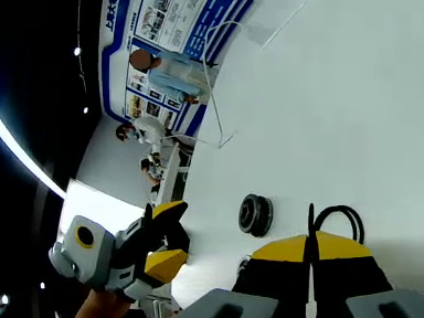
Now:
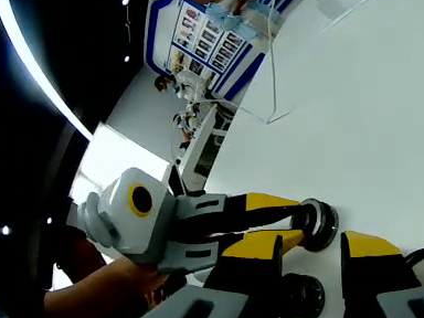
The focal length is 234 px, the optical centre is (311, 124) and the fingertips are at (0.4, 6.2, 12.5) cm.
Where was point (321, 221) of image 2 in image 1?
[256, 211]
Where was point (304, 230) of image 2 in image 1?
[246, 222]
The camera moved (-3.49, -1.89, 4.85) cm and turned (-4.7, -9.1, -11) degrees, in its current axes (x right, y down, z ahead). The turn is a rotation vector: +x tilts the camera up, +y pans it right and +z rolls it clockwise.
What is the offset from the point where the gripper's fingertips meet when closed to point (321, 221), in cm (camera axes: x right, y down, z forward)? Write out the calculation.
In image 1: (256, 211)
Lens distortion: small
With the camera's turn undone = (256, 211) rotated by (4.7, 9.1, 11) degrees = (282, 180)
Shift in y = 180 − 221 = -41 px
Pixels from centre = 180 − 124 = 56 px
Depth = (focal length × move down − pixels from centre × move ahead) ÷ shift = (234 × (-1.89) − 56 × 4.85) ÷ (-41) = (-442.26 − 271.6) ÷ (-41) = -713.86 ÷ (-41) = 17.4 cm
Right of the camera ≈ 0.8 cm
Down from the camera ≈ 7.6 cm
From the fingertips = (right, down, depth) − fingertips = (0.8, 7.6, 17.4) − (0.4, 6.2, 12.5) = (0.4, 1.4, 4.9) cm
Between the fingers? no
